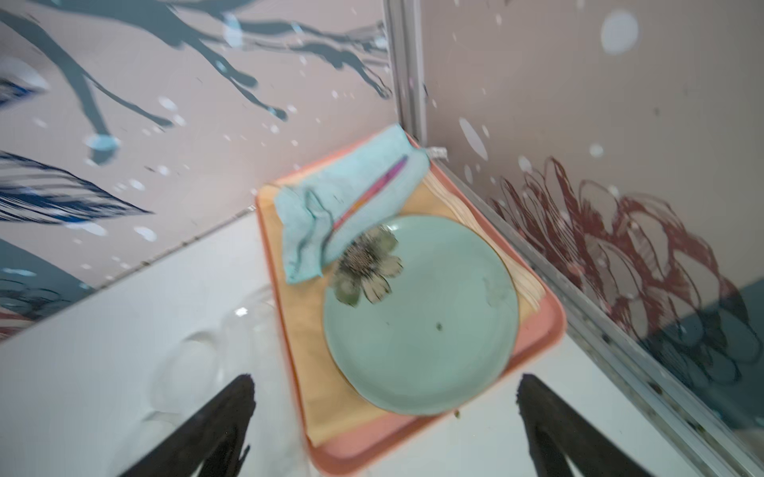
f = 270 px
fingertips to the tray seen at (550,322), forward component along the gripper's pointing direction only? The forward offset of the tray seen at (550,322) from the gripper's fingertips along the approach axis is 14.0 centimetres.
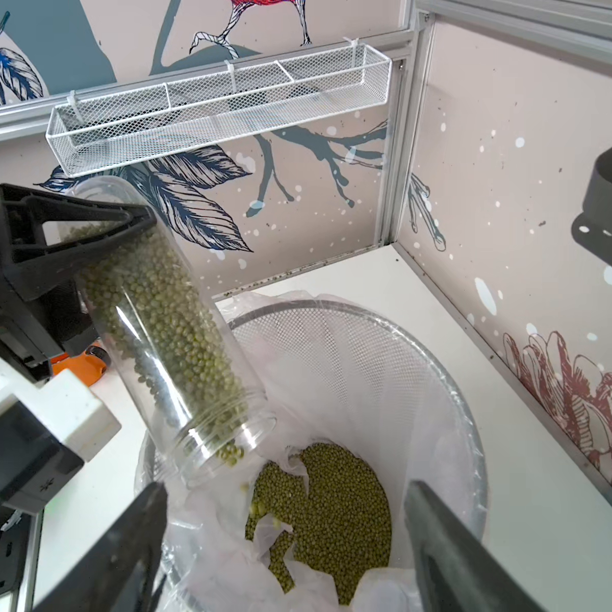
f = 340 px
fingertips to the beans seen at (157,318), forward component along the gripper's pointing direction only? The forward offset of the beans seen at (157,318) from the gripper's fingertips along the approach axis is 9.5 centimetres.
